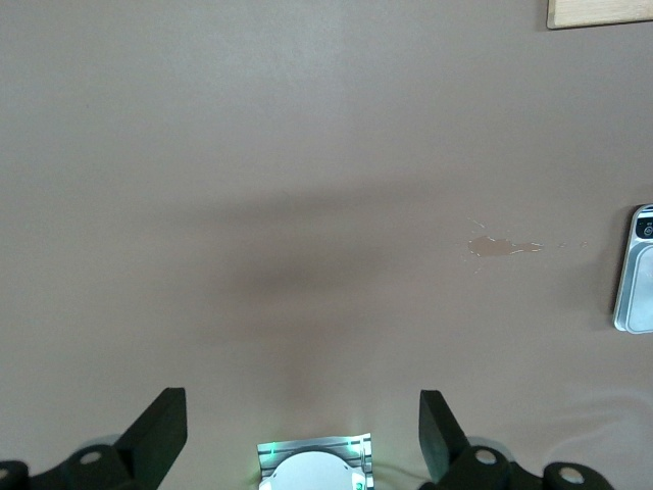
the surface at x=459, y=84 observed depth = 49.8 cm
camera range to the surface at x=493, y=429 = 70.4 cm
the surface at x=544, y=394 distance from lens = 68.4 cm
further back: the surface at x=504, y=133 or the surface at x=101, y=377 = the surface at x=101, y=377
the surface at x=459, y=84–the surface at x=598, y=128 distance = 20.6 cm
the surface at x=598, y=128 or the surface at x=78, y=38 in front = the surface at x=78, y=38
